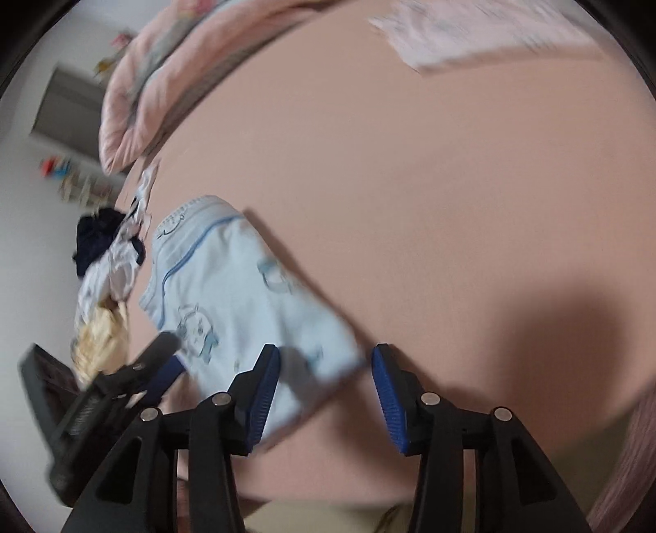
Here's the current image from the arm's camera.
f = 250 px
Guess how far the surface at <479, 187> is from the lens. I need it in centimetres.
11 centimetres
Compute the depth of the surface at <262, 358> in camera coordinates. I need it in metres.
0.11 metres
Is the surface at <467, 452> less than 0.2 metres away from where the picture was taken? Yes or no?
yes
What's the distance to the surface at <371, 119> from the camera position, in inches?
6 inches
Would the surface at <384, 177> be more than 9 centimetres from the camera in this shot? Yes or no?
yes
